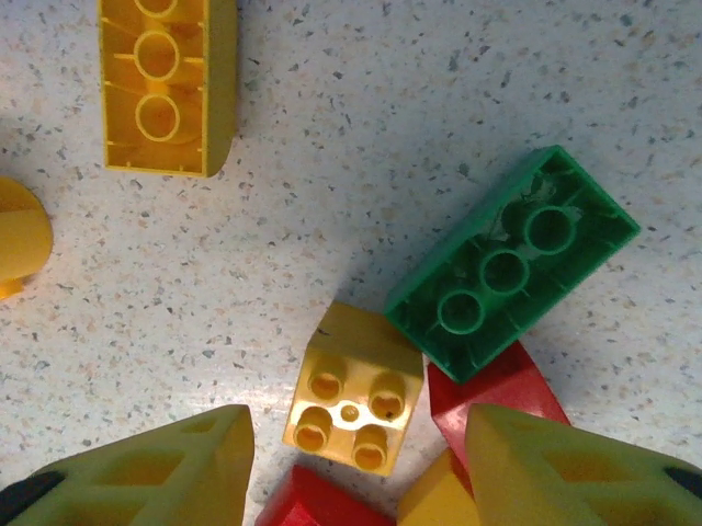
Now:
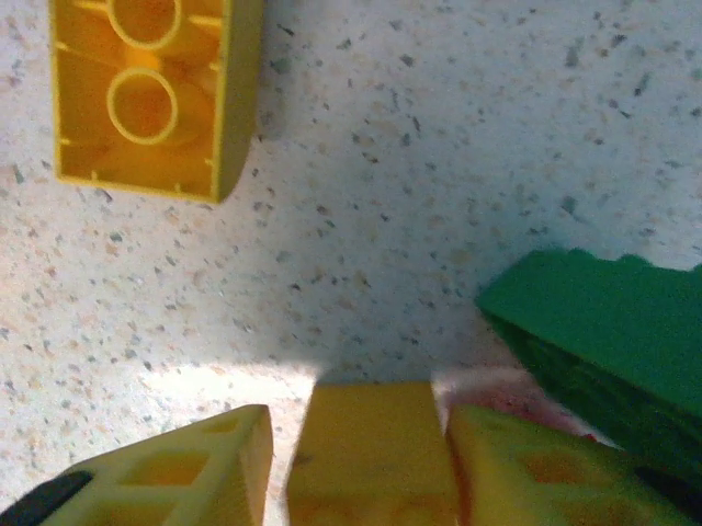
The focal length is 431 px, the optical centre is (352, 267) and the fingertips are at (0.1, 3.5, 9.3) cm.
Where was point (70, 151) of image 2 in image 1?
[113, 149]
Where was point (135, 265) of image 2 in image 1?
[159, 234]
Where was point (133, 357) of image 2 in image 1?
[159, 304]
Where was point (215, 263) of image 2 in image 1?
[214, 229]
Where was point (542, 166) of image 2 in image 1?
[441, 142]
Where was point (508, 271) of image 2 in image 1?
[424, 222]
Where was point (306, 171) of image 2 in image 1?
[274, 158]
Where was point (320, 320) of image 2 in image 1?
[291, 268]
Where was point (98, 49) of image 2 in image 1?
[129, 84]
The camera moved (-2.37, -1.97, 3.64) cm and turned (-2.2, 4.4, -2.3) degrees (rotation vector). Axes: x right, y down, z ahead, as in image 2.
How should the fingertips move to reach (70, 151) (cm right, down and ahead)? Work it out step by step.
In image 1: (113, 149)
Lens distortion: small
With the camera's turn undone = (113, 149) rotated by (2.2, -4.4, 2.3) degrees = (70, 114)
Shift in y = 114 - 151 = -37 px
Pixels from centre = 114 - 267 = -153 px
Depth = (focal length * move down - pixels from centre * move ahead) / shift = (431 * (-1.97) - (-153) * 3.64) / (-37) = (-849.07 - (-556.92)) / (-37) = -292.15 / (-37) = 7.9 cm
Right of the camera = (x - centre x) * depth / focal length = (70 - 352) * 7.9 / 431 = -5.2 cm
Down from the camera = (y - centre y) * depth / focal length = (151 - 267) * 7.9 / 431 = -2.1 cm
Offset = (right, down, depth) - fingertips = (-5.2, -2.1, 7.9) - (0.1, 3.5, 9.3) = (-5.3, -5.6, -1.4) cm
If I closed now, would that point be between the fingertips? no
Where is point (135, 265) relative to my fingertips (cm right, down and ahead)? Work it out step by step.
In image 1: (159, 234)
Lens distortion: small
With the camera's turn undone = (159, 234) rotated by (2.2, -4.4, 2.3) degrees = (119, 207)
Shift in y = 207 - 265 = -58 px
Pixels from centre = 207 - 267 = -60 px
Depth = (focal length * move down - pixels from centre * move ahead) / shift = (431 * (-1.97) - (-60) * 3.64) / (-58) = (-849.07 - (-218.4)) / (-58) = -630.67 / (-58) = 10.9 cm
Right of the camera = (x - centre x) * depth / focal length = (135 - 352) * 10.9 / 431 = -5.5 cm
Down from the camera = (y - centre y) * depth / focal length = (265 - 267) * 10.9 / 431 = -0.1 cm
Offset = (right, down, depth) - fingertips = (-5.5, -0.1, 10.9) - (0.1, 3.5, 9.3) = (-5.6, -3.6, 1.6) cm
If I closed now, would that point be between the fingertips? no
